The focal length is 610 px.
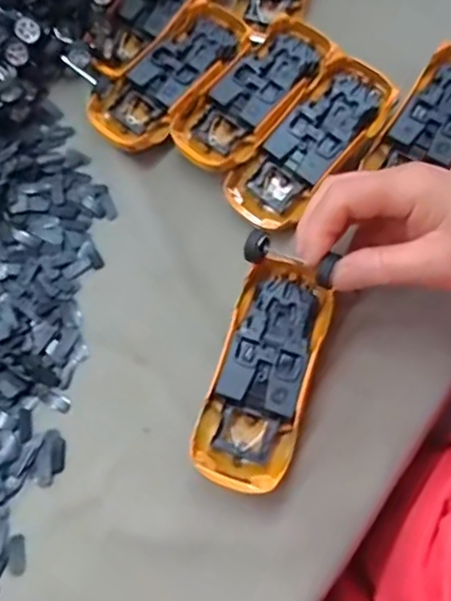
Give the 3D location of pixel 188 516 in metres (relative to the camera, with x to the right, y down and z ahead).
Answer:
(-0.020, 0.117, 0.348)

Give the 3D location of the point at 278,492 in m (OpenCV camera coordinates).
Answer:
(0.029, 0.102, 0.341)

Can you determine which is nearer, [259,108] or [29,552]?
[29,552]

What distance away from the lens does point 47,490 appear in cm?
35.9

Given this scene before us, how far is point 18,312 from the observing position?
15.11 inches

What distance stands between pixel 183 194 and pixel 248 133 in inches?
2.37

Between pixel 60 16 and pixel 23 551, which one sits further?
pixel 60 16

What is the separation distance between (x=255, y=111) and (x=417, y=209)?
0.145 m

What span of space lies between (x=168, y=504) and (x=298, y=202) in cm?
20.0

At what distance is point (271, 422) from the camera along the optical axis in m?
0.347

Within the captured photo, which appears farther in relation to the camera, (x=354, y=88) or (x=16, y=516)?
(x=354, y=88)

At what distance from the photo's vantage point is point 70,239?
404 mm

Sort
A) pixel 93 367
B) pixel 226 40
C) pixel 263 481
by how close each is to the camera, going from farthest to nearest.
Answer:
pixel 226 40
pixel 93 367
pixel 263 481

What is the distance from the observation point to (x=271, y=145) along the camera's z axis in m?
0.398

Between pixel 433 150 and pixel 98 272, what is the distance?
23.2 centimetres

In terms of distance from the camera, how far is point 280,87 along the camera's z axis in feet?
1.324

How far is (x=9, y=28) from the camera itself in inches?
16.03

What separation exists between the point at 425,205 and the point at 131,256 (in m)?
0.189

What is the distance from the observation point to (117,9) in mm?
444

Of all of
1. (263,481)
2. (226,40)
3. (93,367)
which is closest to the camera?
(263,481)

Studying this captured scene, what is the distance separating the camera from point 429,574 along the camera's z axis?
1.279 ft

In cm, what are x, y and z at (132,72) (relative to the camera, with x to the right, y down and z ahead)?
(-6.6, -16.1, 42.0)

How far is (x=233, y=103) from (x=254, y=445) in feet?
0.726
